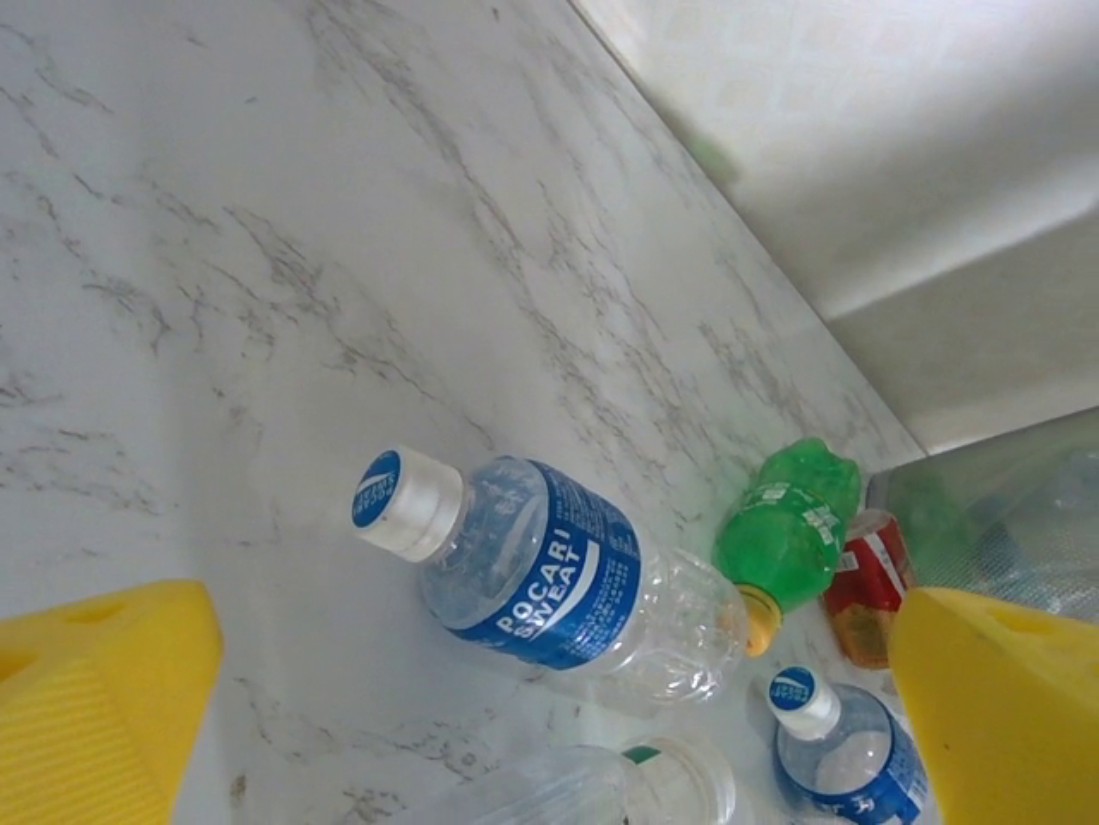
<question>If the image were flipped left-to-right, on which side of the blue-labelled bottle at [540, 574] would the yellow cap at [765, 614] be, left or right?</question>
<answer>left</answer>
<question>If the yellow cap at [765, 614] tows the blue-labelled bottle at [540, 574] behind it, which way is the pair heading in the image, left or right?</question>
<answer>right</answer>
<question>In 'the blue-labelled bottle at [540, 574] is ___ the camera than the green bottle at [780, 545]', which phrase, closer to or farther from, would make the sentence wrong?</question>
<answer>farther from</answer>
